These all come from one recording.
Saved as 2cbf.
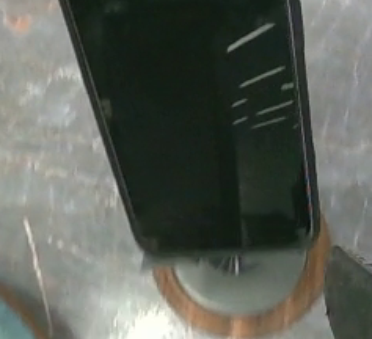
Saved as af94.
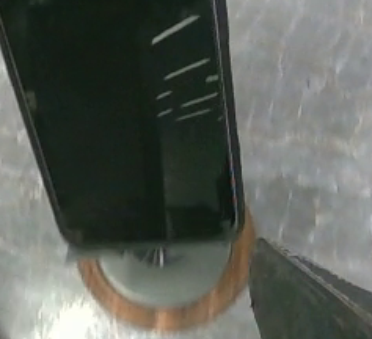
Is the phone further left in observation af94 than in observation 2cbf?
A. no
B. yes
B.
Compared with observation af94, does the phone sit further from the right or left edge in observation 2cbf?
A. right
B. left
B.
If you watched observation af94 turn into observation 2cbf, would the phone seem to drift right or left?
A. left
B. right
B.
